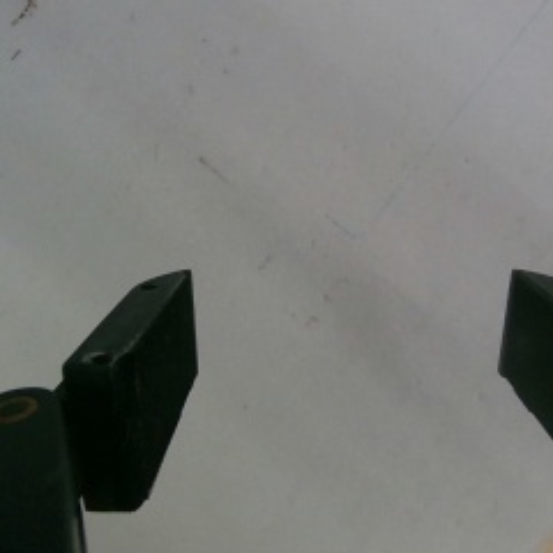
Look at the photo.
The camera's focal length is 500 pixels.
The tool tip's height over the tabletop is 2.8 in.
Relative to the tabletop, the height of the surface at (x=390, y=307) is 0.0 in.
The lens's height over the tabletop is 7.2 in.
